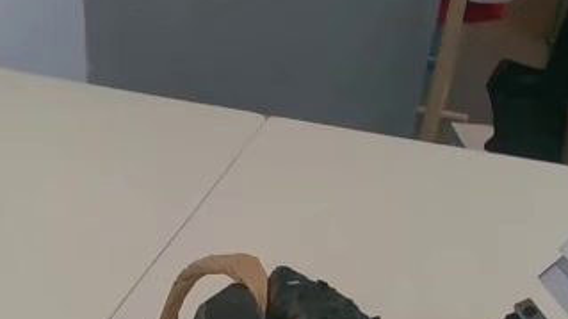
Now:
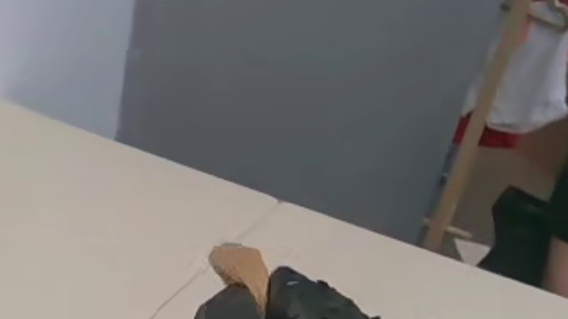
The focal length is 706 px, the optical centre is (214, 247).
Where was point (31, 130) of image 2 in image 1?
out of view
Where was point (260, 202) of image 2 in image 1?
[245, 122]
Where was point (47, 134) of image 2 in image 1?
[11, 89]
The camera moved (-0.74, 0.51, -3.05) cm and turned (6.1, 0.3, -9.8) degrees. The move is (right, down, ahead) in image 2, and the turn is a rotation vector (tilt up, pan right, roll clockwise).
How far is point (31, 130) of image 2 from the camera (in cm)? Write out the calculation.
In image 1: out of view, so can't triangulate
Depth ≈ 80.1 cm
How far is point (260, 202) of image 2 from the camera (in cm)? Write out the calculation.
In image 1: (245, 122)
Lens distortion: small
Corrected for the turn = (245, 122) rotated by (-6.1, -0.3, 9.8) degrees = (255, 205)
Shift in x = 255 - 260 = -5 px, too small to triangulate
Depth ≈ 77.2 cm
